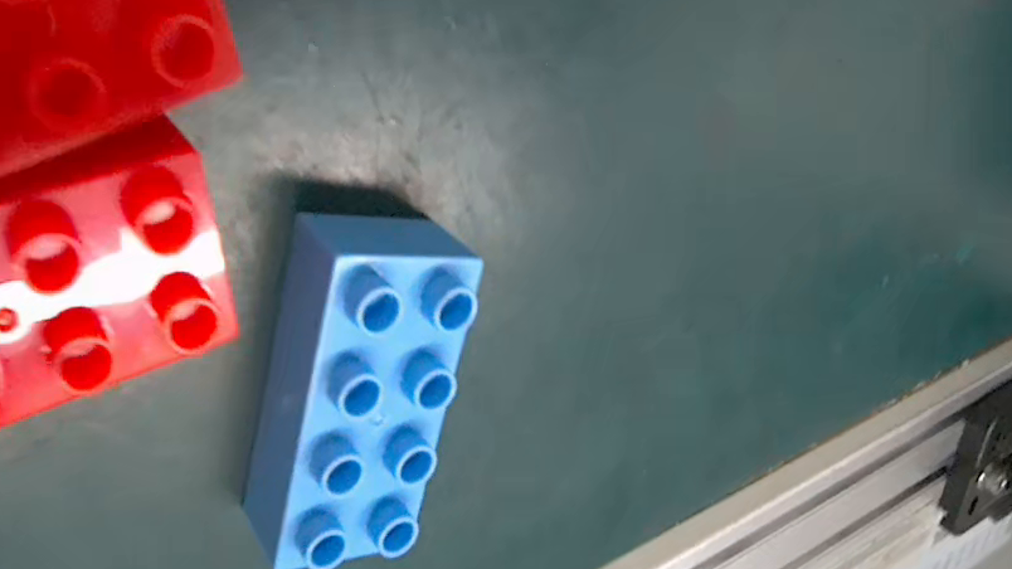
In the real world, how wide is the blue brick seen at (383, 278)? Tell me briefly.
roughly 1.3 inches
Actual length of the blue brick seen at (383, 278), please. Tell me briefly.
Looks like 2.6 inches.
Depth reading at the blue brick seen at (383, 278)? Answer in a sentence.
I'd say 5.7 inches.
